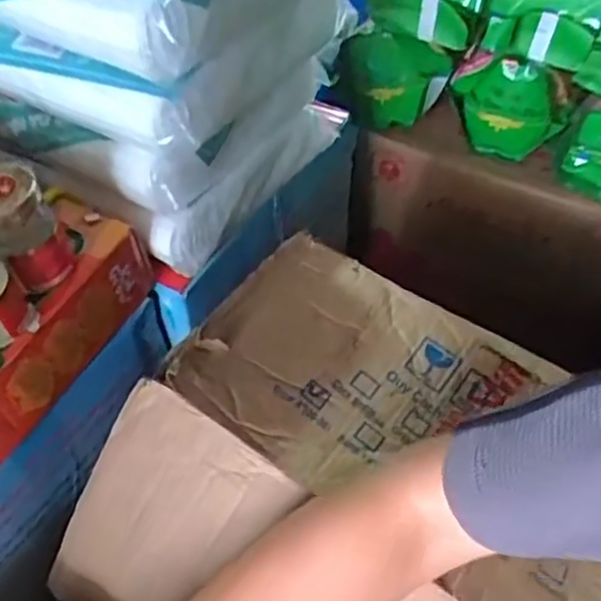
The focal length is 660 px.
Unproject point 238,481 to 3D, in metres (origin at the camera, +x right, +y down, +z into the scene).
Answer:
(-0.041, 0.122, 0.425)

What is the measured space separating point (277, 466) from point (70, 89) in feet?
0.958

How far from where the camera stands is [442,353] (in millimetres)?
501

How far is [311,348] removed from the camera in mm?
487

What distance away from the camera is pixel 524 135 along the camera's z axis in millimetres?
740

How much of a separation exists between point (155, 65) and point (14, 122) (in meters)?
0.179

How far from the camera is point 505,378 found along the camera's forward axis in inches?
19.61

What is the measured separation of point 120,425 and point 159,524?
0.076 meters

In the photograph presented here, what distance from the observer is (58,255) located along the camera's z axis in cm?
45.7

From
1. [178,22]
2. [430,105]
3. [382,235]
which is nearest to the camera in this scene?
[178,22]

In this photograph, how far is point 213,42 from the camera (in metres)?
0.452

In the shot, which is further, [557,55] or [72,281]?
[557,55]

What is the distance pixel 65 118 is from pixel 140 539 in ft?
1.012

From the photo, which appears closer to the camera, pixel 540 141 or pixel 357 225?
pixel 540 141

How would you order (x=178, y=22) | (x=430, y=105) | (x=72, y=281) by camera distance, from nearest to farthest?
1. (x=178, y=22)
2. (x=72, y=281)
3. (x=430, y=105)

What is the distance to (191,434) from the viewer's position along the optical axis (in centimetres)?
43.7

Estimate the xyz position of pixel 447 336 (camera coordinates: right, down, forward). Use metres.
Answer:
(0.112, 0.030, 0.513)

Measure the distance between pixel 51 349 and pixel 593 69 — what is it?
0.551 meters

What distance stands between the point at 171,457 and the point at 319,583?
163mm

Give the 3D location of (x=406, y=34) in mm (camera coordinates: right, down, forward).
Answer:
(100, -246, 686)

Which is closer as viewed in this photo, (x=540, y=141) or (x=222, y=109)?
(x=222, y=109)

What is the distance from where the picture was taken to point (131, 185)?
0.509 meters

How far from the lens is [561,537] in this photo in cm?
28.2
